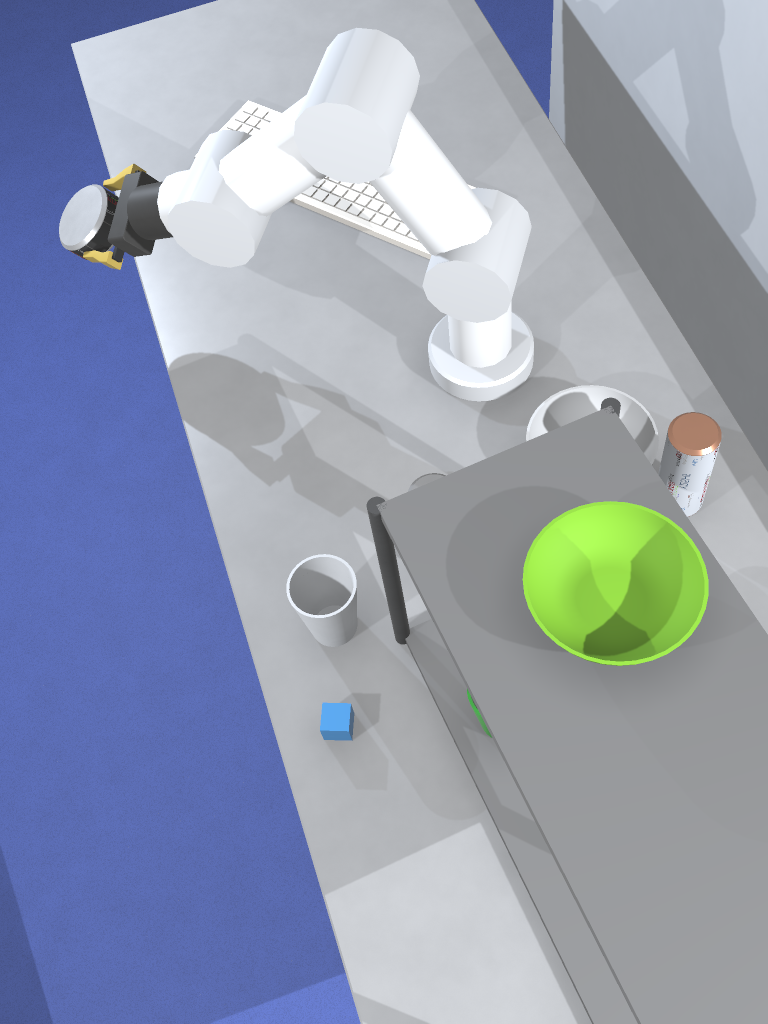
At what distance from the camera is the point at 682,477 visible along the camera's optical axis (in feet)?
3.773

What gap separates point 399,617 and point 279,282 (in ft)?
1.791

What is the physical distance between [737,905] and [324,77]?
2.563ft

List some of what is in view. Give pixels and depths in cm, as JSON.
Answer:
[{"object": "can", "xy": [88, 220], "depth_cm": 130.4}, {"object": "cup", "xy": [325, 595], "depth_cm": 119.0}]

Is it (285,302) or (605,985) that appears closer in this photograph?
(605,985)

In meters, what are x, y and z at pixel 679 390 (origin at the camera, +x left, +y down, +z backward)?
(-0.347, -0.143, -1.309)

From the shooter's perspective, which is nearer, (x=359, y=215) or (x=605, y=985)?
(x=605, y=985)

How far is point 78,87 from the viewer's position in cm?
297.6

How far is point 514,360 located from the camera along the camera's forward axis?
4.298 feet

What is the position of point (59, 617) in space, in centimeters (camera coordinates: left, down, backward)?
(63.5, 20.6, -217.8)

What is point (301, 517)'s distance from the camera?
4.171 feet

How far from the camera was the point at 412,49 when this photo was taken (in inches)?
65.34

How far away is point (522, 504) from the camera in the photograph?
932mm

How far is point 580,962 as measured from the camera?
0.995 meters

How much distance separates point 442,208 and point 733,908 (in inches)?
27.52

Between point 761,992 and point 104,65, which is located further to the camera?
point 104,65

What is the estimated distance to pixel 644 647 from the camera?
2.773 feet

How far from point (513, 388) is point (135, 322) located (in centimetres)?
144.6
